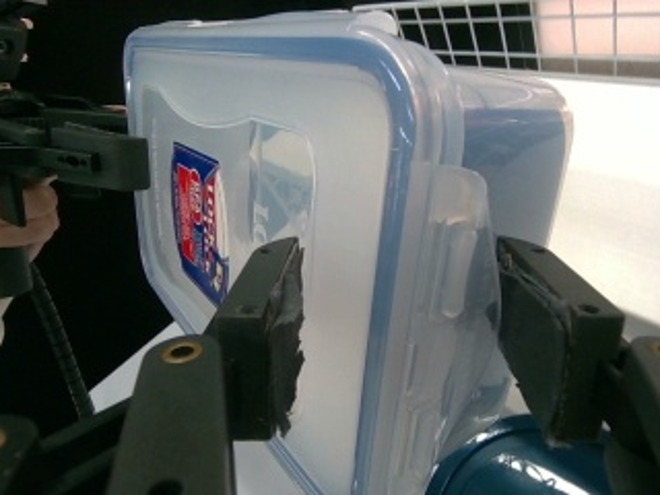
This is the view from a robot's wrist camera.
> what is distance of the spot at (384,267) to the camera
Measure in cm. Just the number.
8.3
> Which is at a greater distance from the camera, the spot at (403,281) or the spot at (539,163)?
spot at (539,163)
> From the camera's point of view, which is nearer: the spot at (93,225) or the spot at (442,394)?
spot at (442,394)
> how much behind the spot at (126,188) is the spot at (31,188)
Measure in cm. Just the number.
6.2
